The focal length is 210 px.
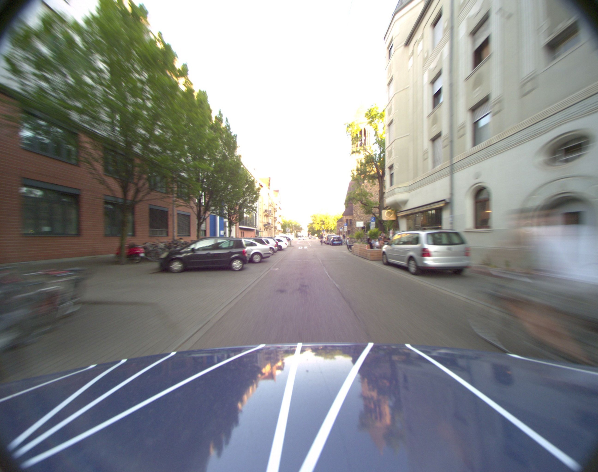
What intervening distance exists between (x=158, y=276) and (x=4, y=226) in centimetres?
636

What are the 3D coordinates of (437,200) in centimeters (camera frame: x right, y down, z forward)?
(815, -223, 1245)

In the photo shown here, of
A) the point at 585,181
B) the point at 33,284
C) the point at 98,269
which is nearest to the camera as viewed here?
the point at 33,284

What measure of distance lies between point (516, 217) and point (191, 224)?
2440cm

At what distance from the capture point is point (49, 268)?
8.97 metres

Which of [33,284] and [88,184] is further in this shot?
[88,184]

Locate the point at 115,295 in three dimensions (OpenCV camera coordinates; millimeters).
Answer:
(-5203, 1600, 5897)

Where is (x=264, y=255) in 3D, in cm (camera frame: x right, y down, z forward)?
(-218, 105, 1266)

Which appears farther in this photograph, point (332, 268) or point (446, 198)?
point (446, 198)

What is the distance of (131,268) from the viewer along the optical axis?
32.5 ft

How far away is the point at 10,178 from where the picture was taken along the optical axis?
8618 millimetres

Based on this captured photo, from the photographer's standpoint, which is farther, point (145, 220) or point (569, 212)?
point (145, 220)

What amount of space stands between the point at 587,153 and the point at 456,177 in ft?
16.0

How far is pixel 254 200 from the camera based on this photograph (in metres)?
23.9

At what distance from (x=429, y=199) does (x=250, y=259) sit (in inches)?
461

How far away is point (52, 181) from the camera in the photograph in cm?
1011

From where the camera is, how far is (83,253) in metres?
11.5

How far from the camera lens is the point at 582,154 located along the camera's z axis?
20.6 ft

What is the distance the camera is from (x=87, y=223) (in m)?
11.7

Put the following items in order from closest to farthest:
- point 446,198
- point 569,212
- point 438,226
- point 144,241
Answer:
1. point 569,212
2. point 446,198
3. point 144,241
4. point 438,226

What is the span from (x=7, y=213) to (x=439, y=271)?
16660 mm

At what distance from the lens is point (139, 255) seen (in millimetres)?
10243

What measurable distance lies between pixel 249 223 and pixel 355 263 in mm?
33085
